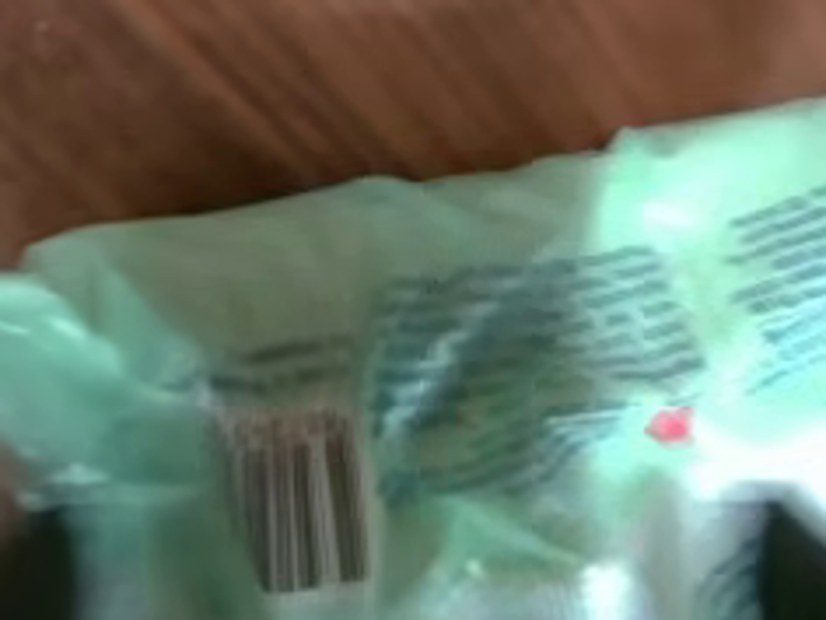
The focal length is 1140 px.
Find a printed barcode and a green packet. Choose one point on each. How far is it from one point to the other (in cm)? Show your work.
Printed barcode: pixel (292, 450), depth ~ 10.0 cm
Green packet: pixel (407, 418), depth ~ 10.3 cm
Offset across the image ~ 1.0 cm
Depth offset = 10.3 - 10.0 = 0.3 cm
Total distance = sqrt(offset across the image**2 + depth offset**2) = sqrt(1.0**2 + 0.3**2) = 1.0 cm
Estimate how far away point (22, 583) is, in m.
0.080
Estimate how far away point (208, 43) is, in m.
0.119
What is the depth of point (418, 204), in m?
0.118
